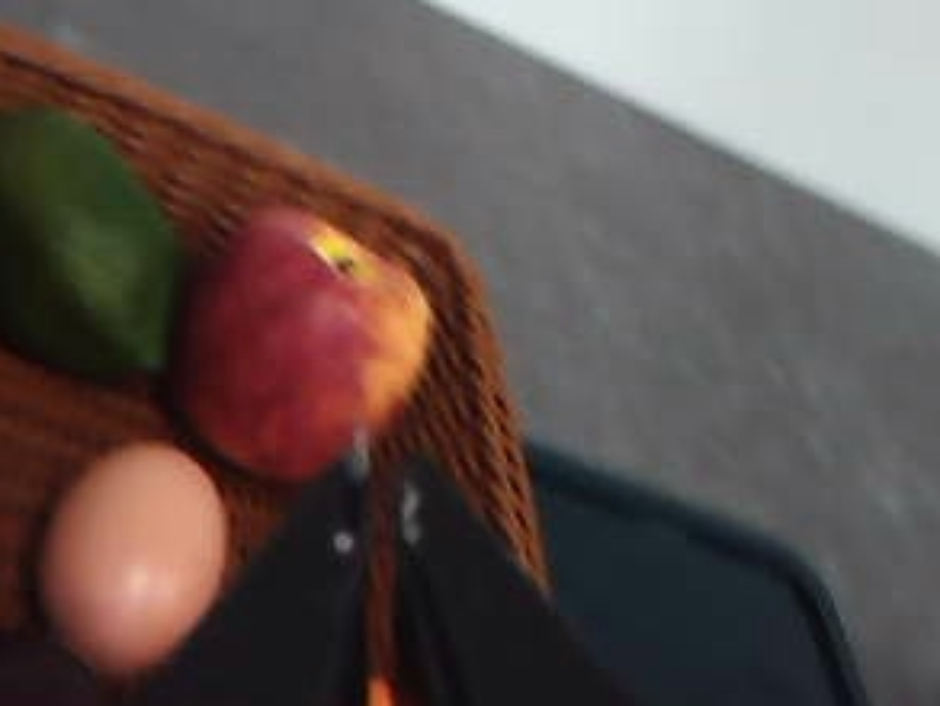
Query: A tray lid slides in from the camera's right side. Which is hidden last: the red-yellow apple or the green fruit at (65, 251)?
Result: the green fruit
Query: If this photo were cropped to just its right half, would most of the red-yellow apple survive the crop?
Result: no
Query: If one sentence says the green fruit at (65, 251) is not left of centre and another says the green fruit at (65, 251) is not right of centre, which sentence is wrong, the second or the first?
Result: the first
